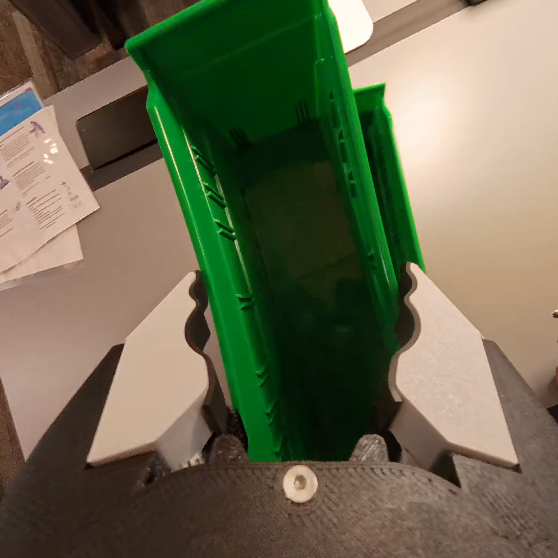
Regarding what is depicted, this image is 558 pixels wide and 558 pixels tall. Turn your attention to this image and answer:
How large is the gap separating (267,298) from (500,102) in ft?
1.51

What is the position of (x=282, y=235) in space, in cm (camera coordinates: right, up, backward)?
(0.4, 3.4, -23.3)

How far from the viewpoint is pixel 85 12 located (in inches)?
63.77

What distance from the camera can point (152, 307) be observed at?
462 millimetres

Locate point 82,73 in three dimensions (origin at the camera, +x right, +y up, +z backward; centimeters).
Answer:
(-103.9, 109.3, -166.3)

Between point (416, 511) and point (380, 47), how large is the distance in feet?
1.88

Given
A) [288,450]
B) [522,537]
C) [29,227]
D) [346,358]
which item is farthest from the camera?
[29,227]

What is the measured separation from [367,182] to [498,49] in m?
0.48

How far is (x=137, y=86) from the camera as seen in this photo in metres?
0.51

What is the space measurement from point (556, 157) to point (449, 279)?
223mm

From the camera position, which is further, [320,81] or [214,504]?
[320,81]

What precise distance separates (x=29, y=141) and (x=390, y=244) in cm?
62.9

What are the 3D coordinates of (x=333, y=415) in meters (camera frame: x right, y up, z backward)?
(0.045, -0.110, -0.218)

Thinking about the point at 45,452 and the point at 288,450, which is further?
the point at 288,450

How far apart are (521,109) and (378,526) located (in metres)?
0.56

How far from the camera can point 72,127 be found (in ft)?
1.73

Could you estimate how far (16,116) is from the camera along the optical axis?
547 mm

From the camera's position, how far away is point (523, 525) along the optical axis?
43 mm

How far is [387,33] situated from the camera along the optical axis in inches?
17.36

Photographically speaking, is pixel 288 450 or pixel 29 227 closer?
pixel 288 450

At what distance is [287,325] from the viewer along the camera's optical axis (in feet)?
0.75

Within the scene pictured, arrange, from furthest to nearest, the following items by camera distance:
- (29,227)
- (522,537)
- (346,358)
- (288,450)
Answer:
(29,227)
(346,358)
(288,450)
(522,537)

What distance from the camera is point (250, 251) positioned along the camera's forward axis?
0.21 metres
